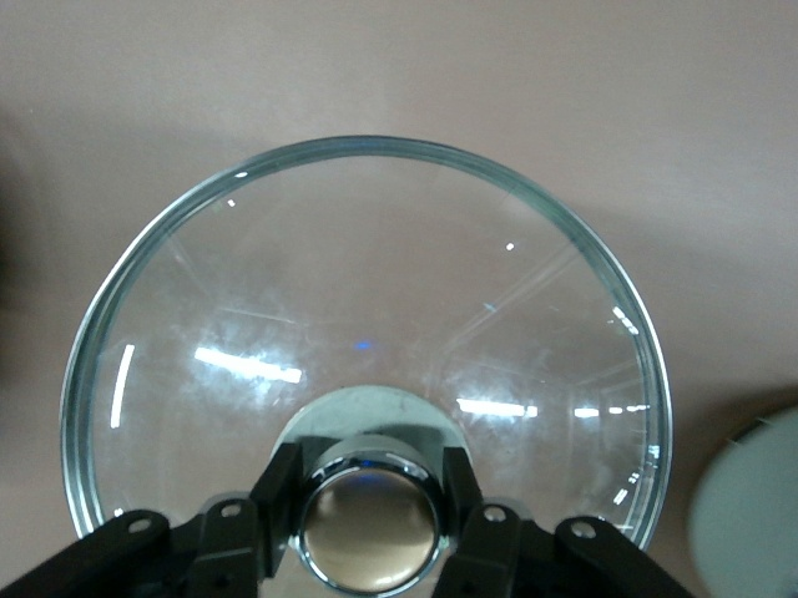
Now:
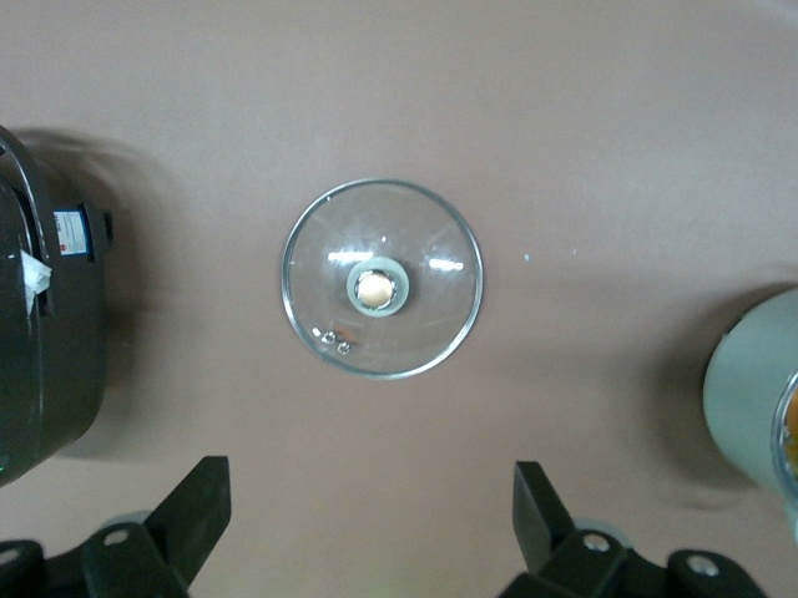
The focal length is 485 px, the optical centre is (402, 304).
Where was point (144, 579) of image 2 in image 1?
on the gripper
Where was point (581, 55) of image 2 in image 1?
[601, 36]
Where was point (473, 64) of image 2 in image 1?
[445, 31]
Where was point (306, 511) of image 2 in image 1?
hidden
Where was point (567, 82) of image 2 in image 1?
[575, 74]
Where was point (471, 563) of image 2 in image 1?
out of view
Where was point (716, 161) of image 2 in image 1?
[766, 211]
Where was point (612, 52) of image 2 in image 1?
[646, 38]
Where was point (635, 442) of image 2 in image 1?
hidden
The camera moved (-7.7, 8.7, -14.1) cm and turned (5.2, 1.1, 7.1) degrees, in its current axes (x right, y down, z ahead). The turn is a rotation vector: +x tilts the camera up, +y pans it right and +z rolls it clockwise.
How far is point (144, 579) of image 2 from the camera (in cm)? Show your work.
Same point in image 1: it moves with the camera, so can't triangulate
Depth by eye ≈ 8.6 cm
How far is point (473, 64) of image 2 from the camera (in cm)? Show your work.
Same point in image 1: (445, 31)
Lens distortion: small
Corrected for the turn = (445, 31) rotated by (-5.2, -1.1, -7.1) degrees = (404, 84)
Shift in x = 404 - 473 = -69 px
Pixels from centre = 404 - 402 = 2 px
Depth = (focal length * move right - pixels from centre * move ahead) / shift = (485 * (-7.7) - 2 * (-14.1)) / (-69) = (-3734.5 - (-28.2)) / (-69) = -3706.3 / (-69) = 53.7 cm
